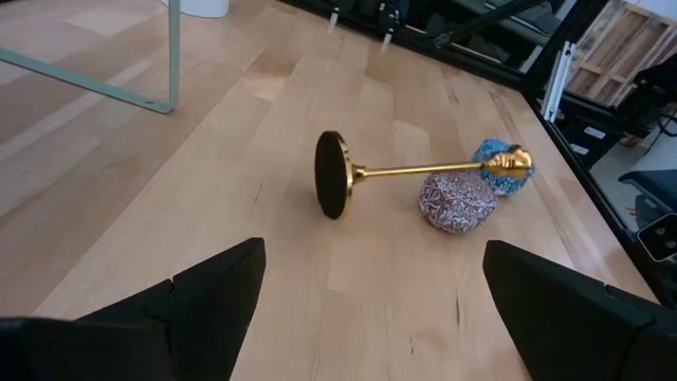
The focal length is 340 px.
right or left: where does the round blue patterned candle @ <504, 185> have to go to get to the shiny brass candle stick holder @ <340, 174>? left
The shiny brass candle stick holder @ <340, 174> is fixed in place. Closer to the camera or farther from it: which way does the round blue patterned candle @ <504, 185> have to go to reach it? closer
